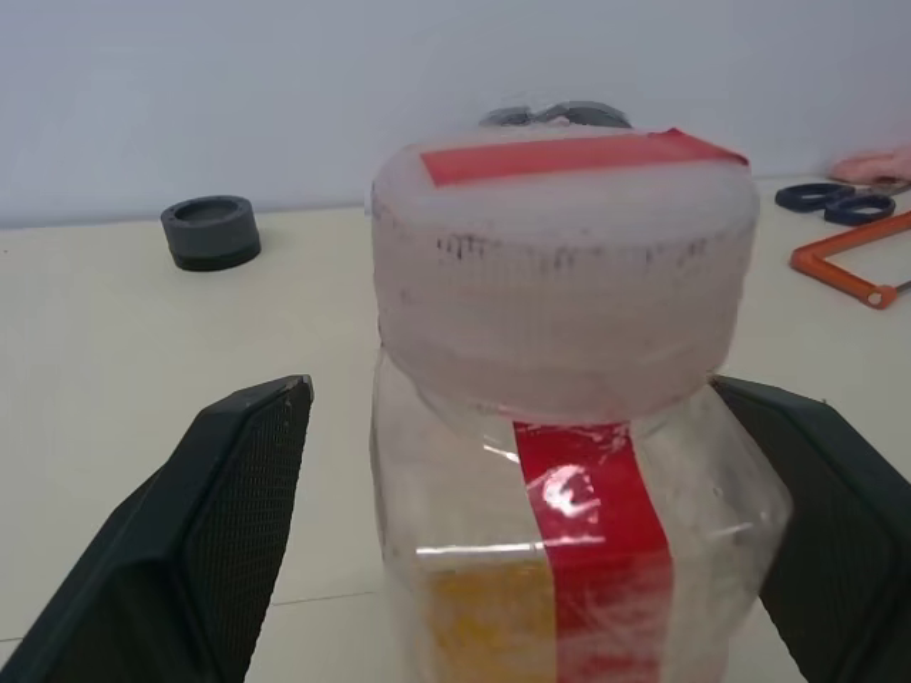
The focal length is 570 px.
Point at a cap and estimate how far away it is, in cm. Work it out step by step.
Position in the image: (209, 231)
Edges: (168, 244), (255, 222)
Size in pixels = √((255 - 168)² + (244 - 222)²) = 90 px
Actual size ≈ 6.3 cm
Depth = focal length · actual size / size in pixels = 570 · 6.3 / 90 = 39.9 cm
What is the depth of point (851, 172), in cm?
52.7
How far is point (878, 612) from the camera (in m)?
0.061
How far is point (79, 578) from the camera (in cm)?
5.6
